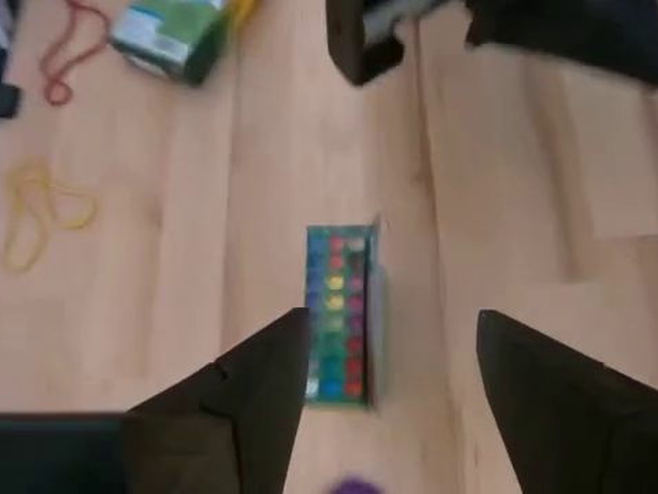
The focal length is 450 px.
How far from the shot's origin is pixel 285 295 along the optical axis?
0.920 ft

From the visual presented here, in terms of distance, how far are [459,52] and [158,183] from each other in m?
0.23

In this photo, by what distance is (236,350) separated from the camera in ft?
0.27

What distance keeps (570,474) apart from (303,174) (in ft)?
0.84

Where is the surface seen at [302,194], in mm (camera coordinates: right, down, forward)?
(-17, -35, 299)

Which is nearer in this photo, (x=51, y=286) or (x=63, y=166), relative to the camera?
(x=51, y=286)

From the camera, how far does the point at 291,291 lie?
281mm

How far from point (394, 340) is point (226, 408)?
207 millimetres

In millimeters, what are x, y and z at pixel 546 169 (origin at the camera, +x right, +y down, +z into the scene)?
(138, -49, 272)

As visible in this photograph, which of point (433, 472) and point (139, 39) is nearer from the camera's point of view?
point (433, 472)

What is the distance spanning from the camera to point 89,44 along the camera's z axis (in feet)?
1.22

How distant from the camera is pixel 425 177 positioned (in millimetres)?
286

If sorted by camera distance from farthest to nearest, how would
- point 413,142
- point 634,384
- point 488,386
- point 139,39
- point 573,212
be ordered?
point 139,39, point 413,142, point 573,212, point 488,386, point 634,384

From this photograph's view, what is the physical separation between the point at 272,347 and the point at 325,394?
90 millimetres

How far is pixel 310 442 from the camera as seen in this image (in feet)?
0.83

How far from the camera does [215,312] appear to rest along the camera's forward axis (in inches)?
11.26

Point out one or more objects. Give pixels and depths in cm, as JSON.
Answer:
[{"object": "crayon box", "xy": [340, 314], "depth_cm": 17.0}]

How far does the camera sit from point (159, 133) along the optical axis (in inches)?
13.17
